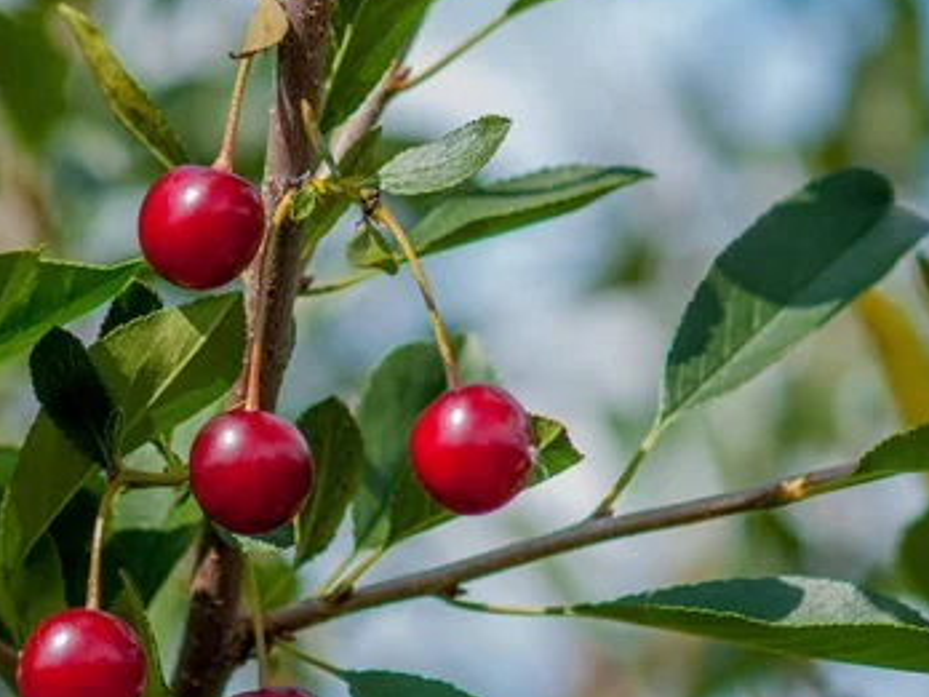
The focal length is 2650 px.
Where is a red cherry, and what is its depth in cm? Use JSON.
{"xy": [81, 674], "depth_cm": 34.9}
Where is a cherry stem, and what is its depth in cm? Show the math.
Position in the image: (262, 300)
Edge pixels: (246, 409), (284, 193)
Apparent size = √((284 - 246)² + (409 - 193)²) = 219 px
True size ≈ 3.0 cm
Distance from the camera = focal length × true size / apparent size = 2650 × 3.0 / 219 = 36.3 cm
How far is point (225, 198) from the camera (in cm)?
35.0
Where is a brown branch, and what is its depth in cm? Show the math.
Position in the image: (556, 548)
Edge pixels: (268, 623), (855, 468)
Apparent size = √((855 - 268)² + (623 - 468)²) = 607 px
True size ≈ 8.7 cm
Distance from the camera = focal length × true size / apparent size = 2650 × 8.7 / 607 = 38.0 cm
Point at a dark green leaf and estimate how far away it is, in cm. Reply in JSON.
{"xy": [802, 620], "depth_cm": 36.4}
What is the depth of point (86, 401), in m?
0.36
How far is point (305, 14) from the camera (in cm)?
35.7
